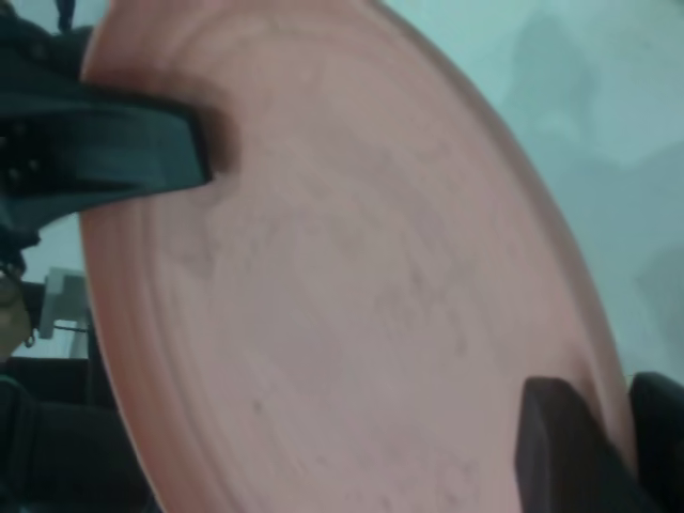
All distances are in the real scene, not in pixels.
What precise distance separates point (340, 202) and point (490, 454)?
0.231 ft

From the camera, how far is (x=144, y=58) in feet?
0.622

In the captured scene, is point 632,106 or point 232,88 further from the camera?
point 632,106

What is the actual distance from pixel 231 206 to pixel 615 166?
0.183 meters

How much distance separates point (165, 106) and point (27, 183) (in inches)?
2.30

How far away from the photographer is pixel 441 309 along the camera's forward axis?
149 millimetres

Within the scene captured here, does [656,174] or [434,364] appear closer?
[434,364]

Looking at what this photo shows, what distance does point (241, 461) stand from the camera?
0.211 m

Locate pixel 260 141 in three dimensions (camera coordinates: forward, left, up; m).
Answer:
(0.181, 0.021, 0.034)

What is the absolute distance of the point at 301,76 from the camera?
16.3 cm

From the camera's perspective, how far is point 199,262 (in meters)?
0.213

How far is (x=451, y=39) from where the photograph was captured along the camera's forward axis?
426 millimetres

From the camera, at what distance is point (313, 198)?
17.4 cm

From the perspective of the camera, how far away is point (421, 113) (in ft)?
0.461

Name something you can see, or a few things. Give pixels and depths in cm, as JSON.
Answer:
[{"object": "plate", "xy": [353, 289], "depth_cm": 16.9}]

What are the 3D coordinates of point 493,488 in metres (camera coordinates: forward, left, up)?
(0.145, -0.035, -0.050)

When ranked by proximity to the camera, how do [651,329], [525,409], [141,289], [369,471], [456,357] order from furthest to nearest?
1. [651,329]
2. [141,289]
3. [369,471]
4. [456,357]
5. [525,409]

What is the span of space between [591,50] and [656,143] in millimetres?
67
